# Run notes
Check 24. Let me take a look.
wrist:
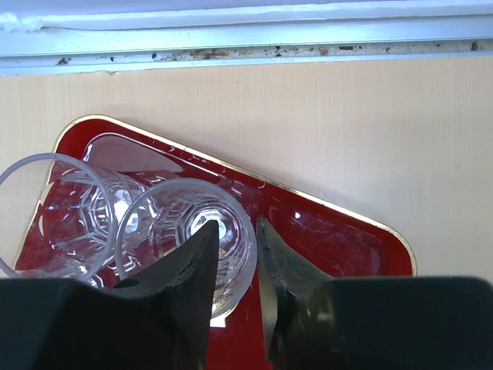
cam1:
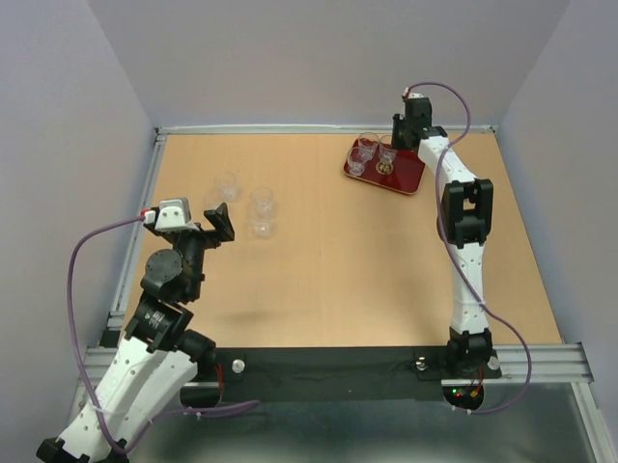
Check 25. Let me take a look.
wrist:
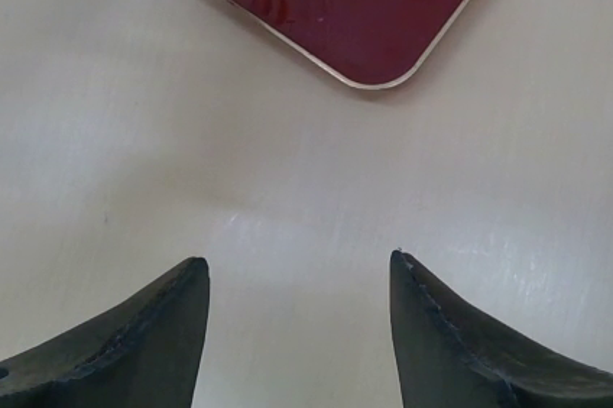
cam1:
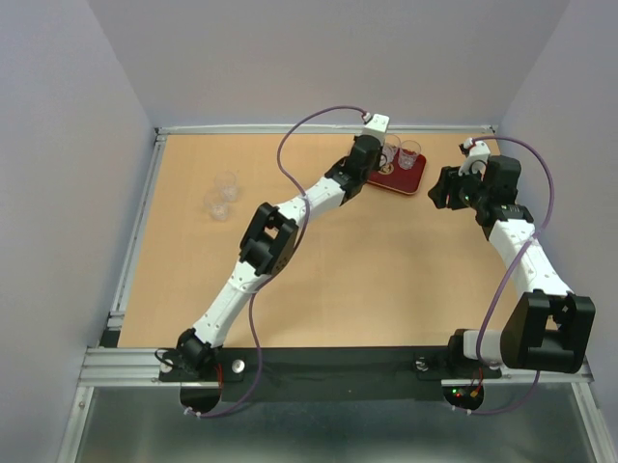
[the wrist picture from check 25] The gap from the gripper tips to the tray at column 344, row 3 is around 8.8 in.
